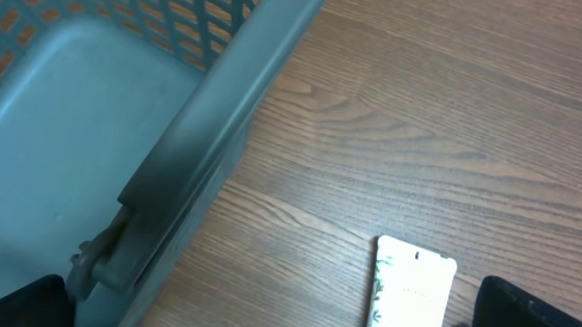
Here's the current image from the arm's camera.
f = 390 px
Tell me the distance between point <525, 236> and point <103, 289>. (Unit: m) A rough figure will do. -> 0.40 meters
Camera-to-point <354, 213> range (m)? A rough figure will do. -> Its depth is about 0.38 meters.
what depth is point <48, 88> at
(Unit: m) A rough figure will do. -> It's about 0.36 meters away.
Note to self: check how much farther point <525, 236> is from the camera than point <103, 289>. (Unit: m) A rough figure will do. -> Close to 0.29 meters.
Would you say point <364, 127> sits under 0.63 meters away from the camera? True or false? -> True
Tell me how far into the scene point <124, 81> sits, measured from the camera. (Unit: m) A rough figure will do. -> Looks like 0.37 meters.
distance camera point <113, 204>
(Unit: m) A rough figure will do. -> Its depth is about 0.35 meters.
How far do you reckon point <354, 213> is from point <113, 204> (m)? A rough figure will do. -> Approximately 0.23 meters.
